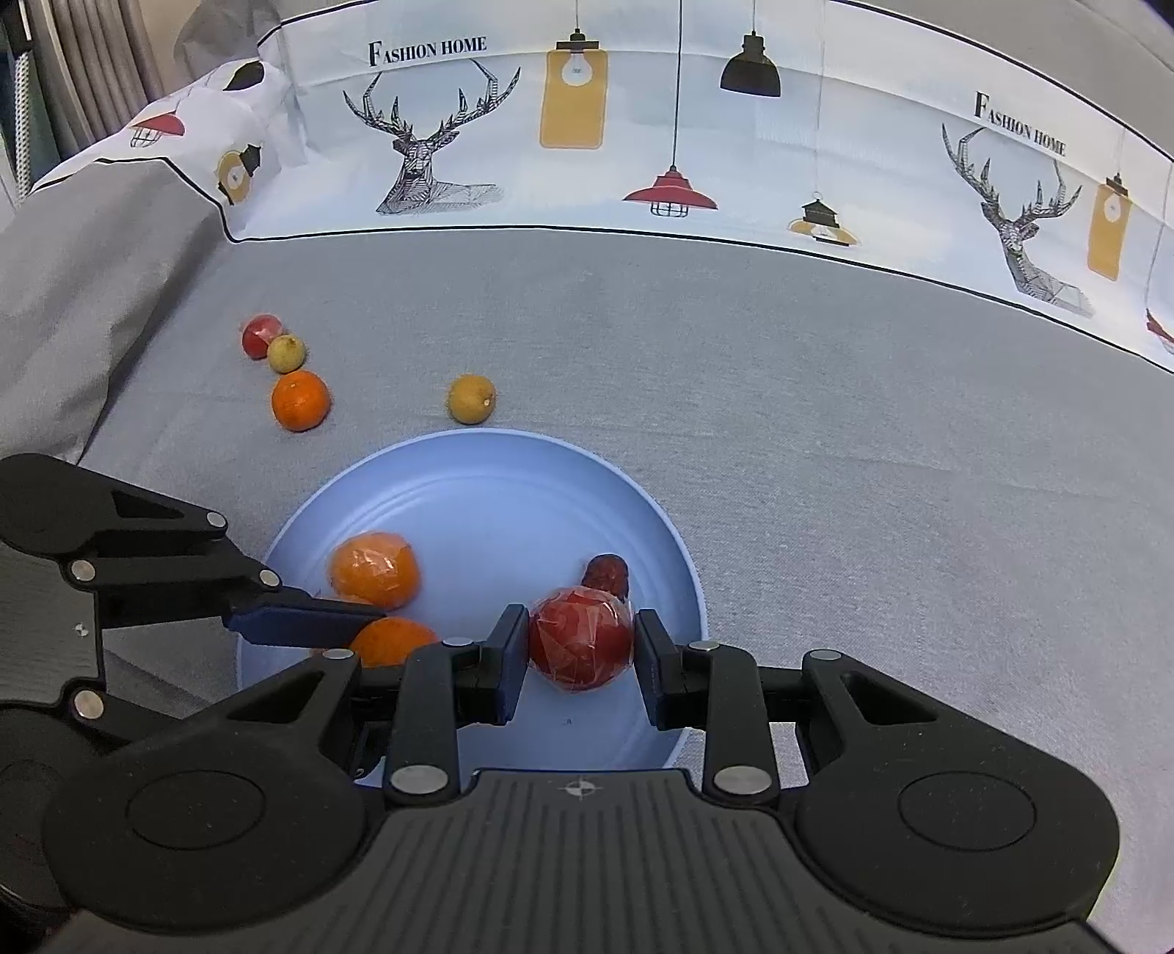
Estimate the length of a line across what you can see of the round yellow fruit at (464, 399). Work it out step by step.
Real size ≈ 2.6 cm
Endpoints: (447, 399), (494, 399)
Apparent size = 494 - 447 = 47 px
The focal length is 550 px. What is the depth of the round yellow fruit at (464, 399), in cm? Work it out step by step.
Distance from the camera = focal length · real size / apparent size = 550 · 2.6 / 47 = 30.4 cm
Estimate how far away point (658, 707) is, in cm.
10.1
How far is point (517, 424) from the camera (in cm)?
29.7
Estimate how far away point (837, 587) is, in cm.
23.5
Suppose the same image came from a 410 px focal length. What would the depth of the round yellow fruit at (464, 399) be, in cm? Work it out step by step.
Distance from the camera = focal length · real size / apparent size = 410 · 2.6 / 47 = 22.7 cm
